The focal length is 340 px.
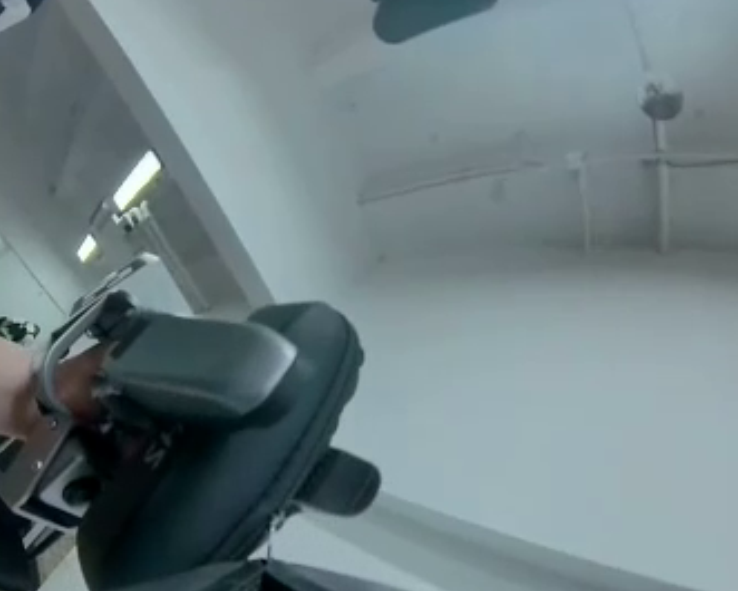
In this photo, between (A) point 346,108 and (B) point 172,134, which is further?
(A) point 346,108

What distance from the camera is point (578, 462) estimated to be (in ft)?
2.786

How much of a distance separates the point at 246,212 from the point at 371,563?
164.7 cm

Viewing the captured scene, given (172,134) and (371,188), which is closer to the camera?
(172,134)

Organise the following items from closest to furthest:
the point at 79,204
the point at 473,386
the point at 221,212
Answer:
the point at 473,386, the point at 221,212, the point at 79,204

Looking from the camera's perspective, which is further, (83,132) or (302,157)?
(83,132)

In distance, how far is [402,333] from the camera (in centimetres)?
170.5

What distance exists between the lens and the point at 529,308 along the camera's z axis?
1.569m

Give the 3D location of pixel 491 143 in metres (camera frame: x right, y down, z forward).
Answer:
(0.733, -0.895, 2.049)

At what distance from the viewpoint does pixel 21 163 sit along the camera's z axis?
3981mm

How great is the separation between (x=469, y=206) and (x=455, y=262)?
34.6cm

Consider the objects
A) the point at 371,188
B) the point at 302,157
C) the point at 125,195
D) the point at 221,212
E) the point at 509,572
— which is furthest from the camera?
the point at 125,195

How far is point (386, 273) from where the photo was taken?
2.430 m

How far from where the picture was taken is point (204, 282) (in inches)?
150.67

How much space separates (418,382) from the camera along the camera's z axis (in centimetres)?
134.8

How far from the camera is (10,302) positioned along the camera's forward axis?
3788 millimetres

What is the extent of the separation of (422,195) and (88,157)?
446.1 cm

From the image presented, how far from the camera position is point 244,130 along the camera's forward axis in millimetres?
1728

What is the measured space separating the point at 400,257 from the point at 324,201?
0.706 meters

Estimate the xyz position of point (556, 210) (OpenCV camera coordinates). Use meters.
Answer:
(1.052, -0.502, 1.941)

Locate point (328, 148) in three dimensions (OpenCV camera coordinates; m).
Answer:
(-0.230, -0.987, 2.284)

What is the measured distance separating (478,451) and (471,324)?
709 mm

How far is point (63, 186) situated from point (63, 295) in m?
1.963
